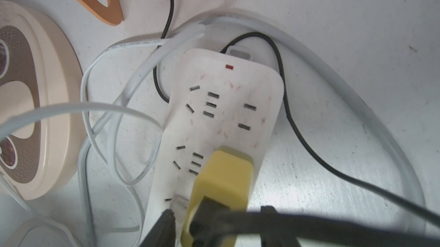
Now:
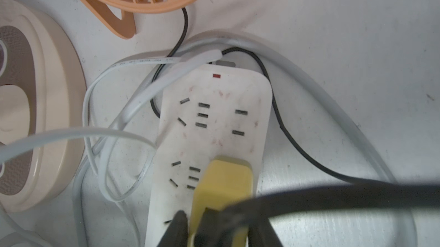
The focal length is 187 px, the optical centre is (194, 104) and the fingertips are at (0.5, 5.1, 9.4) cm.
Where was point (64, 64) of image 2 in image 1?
[60, 57]
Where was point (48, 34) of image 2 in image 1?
[43, 30]
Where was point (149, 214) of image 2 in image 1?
[151, 192]
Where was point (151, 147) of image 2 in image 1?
[159, 130]
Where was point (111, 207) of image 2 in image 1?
[116, 188]
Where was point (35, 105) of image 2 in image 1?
[38, 97]
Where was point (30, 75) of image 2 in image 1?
[31, 70]
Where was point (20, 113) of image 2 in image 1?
[26, 106]
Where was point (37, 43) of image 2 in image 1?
[35, 39]
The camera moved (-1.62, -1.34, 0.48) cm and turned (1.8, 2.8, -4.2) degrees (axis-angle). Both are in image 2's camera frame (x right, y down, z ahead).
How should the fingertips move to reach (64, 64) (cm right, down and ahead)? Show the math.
In image 1: (60, 57)
Lens distortion: small
Corrected for the turn = (60, 57) rotated by (-1.8, -2.8, 4.2) degrees = (51, 51)
Disparity in x = 51 - 64 = -13 px
Pixels from centre = 51 - 194 = -143 px
Depth = (focal length * move right - pixels from centre * move ahead) / disparity = (187 * (-1.62) - (-143) * 0.48) / (-13) = (-302.94 - (-68.64)) / (-13) = -234.3 / (-13) = 18.0 cm
Right of the camera: about -12.6 cm
Down from the camera: about -3.6 cm
From the fingertips = (right, down, depth) - fingertips = (-12.6, -3.6, 18.0) - (0.5, 5.1, 9.4) = (-13.1, -8.7, 8.6) cm
Between the fingers? no
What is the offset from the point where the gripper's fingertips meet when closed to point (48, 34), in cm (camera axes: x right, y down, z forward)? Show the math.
In image 1: (43, 30)
Lens distortion: small
Corrected for the turn = (43, 30) rotated by (-1.8, -2.8, 4.2) degrees = (35, 22)
Disparity in x = 35 - 48 = -13 px
Pixels from centre = 35 - 194 = -159 px
Depth = (focal length * move right - pixels from centre * move ahead) / disparity = (187 * (-1.62) - (-159) * 0.48) / (-13) = (-302.94 - (-76.32)) / (-13) = -226.62 / (-13) = 17.4 cm
Right of the camera: about -13.7 cm
Down from the camera: about -6.2 cm
From the fingertips = (right, down, depth) - fingertips = (-13.7, -6.2, 17.4) - (0.5, 5.1, 9.4) = (-14.2, -11.3, 8.0) cm
Between the fingers? no
